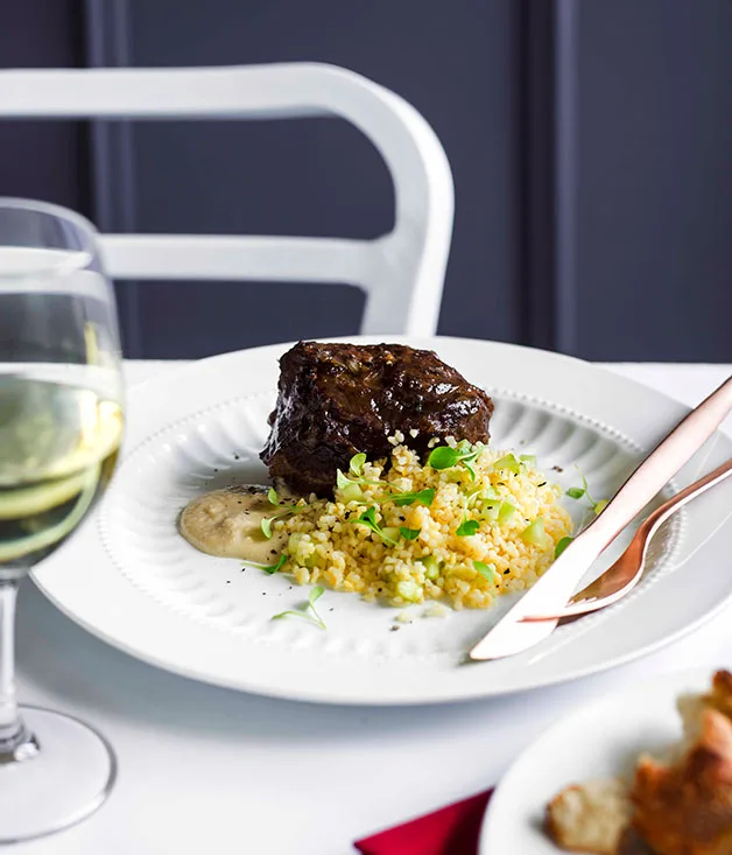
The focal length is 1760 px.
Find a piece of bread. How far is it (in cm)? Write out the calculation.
Position in the image: (590, 817)
Edges: (548, 833), (630, 800)
Apparent span = sqrt((630 - 548)^2 + (833 - 800)^2) = 88 px
Real span: about 2.6 cm
Depth = focal length * real span / apparent span = 1760 * 2.6 / 88 = 52.0 cm
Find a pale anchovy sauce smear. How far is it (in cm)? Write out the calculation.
Position in the image: (232, 525)
Edges: (182, 512), (286, 539)
Apparent span = sqrt((286 - 182)^2 + (539 - 512)^2) = 107 px
Real span: about 4.7 cm
Depth = focal length * real span / apparent span = 1760 * 4.7 / 107 = 77.3 cm
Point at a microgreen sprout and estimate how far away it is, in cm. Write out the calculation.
Position in the image: (454, 457)
Edges: (428, 457), (476, 458)
Apparent span = sqrt((476 - 428)^2 + (458 - 457)^2) = 48 px
Real span: about 2.2 cm
Depth = focal length * real span / apparent span = 1760 * 2.2 / 48 = 80.7 cm
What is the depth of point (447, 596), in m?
0.721
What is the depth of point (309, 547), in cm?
74.7
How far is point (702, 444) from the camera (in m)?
0.805
